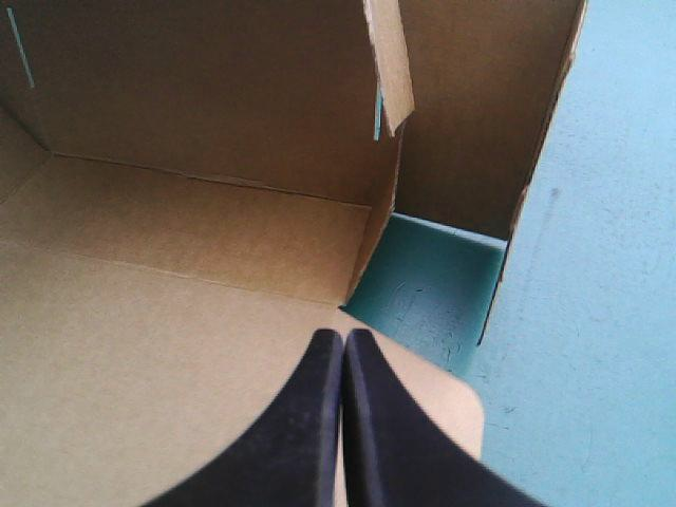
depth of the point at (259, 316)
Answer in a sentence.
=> From the lens, the point at (259, 316) is about 33.8 cm away.
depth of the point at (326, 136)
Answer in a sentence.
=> From the lens, the point at (326, 136) is about 33.8 cm away.
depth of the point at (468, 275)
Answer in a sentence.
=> From the lens, the point at (468, 275) is about 36.2 cm away.
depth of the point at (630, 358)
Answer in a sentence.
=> From the lens, the point at (630, 358) is about 32.3 cm away.
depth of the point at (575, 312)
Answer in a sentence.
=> From the lens, the point at (575, 312) is about 34.4 cm away.
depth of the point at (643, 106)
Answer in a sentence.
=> From the lens, the point at (643, 106) is about 47.8 cm away.
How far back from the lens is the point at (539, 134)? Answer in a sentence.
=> The distance between the camera and the point at (539, 134) comes out to 27.0 cm.
